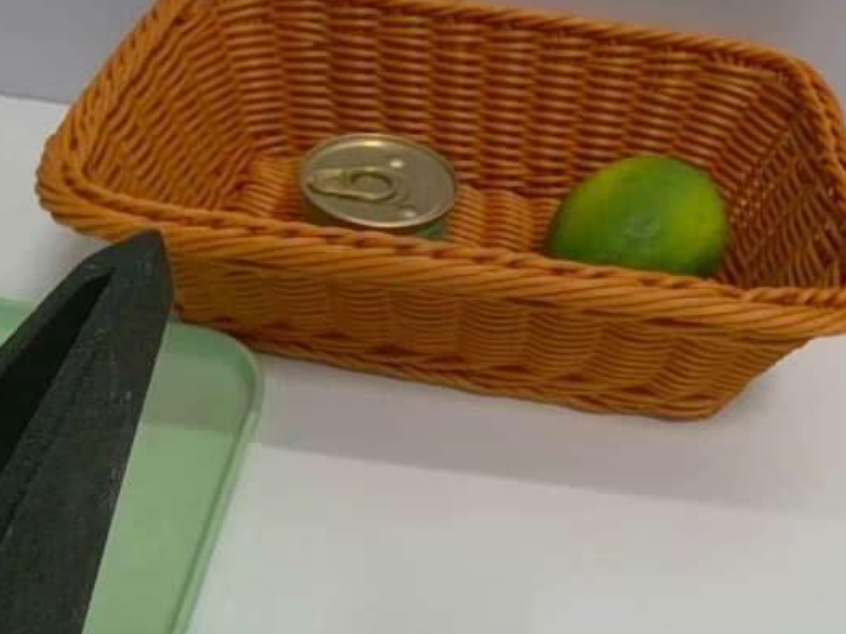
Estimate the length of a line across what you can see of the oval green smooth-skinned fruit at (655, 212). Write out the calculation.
Physical size ~ 6.5 cm
Endpoints: (565, 201), (727, 222)
Size in the image = sqrt((727 - 565)**2 + (222 - 201)**2) = 163 px
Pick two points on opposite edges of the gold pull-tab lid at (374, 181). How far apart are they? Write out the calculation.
Physical size ~ 6.6 cm
Endpoints: (298, 171), (455, 193)
Size in the image = sqrt((455 - 298)**2 + (193 - 171)**2) = 159 px
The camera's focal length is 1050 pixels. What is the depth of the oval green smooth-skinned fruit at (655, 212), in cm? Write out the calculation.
Depth = focal length * physical size / size in the image = 1050 * 6.5 / 163 = 41.9 cm
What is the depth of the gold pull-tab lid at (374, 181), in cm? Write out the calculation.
Depth = focal length * physical size / size in the image = 1050 * 6.6 / 159 = 43.6 cm
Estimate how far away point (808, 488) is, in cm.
41.4
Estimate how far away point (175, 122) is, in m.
0.445
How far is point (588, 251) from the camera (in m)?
0.406
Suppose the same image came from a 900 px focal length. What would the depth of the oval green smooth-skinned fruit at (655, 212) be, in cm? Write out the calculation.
Depth = focal length * physical size / size in the image = 900 * 6.5 / 163 = 35.9 cm
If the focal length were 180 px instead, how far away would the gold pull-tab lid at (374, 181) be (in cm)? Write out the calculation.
Depth = focal length * physical size / size in the image = 180 * 6.6 / 159 = 7.5 cm
